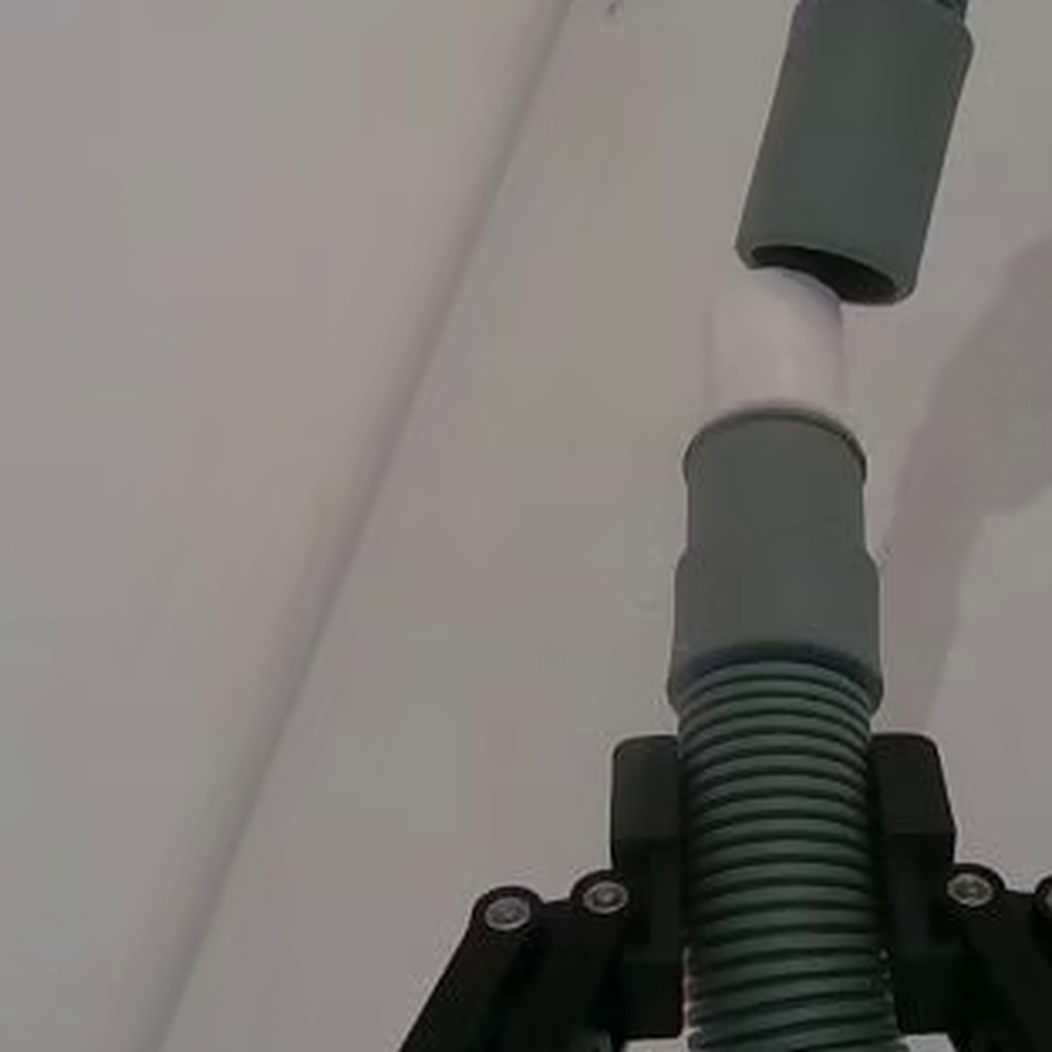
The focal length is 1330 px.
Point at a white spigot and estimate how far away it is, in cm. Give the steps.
Location: (783, 352)
Edges: (713, 345), (844, 352)
Span in the image = sqrt((844 - 713)**2 + (352 - 345)**2) = 131 px
True span ~ 1.7 cm
Depth = focal length * true span / span in the image = 1330 * 1.7 / 131 = 17.3 cm
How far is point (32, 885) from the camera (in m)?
0.411
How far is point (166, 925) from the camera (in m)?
0.435
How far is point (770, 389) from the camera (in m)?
0.169
